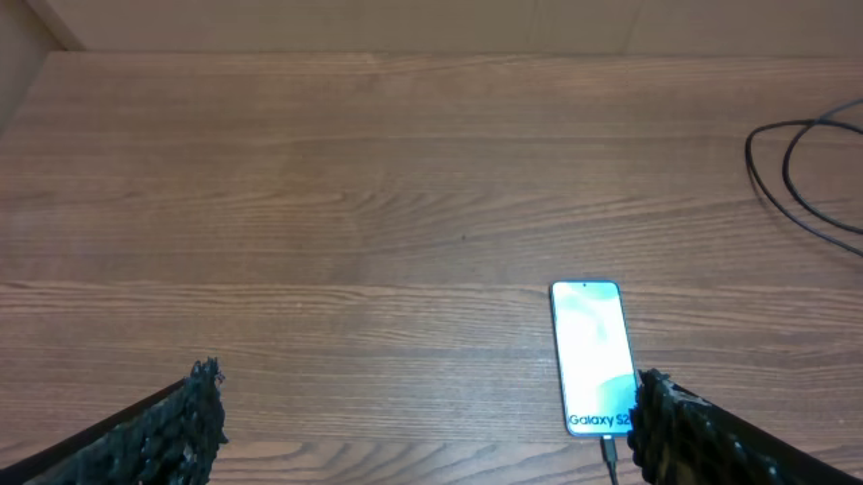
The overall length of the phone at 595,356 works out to 154 mm.
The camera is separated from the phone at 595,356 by 452 mm.
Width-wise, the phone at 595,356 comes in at 77 mm.
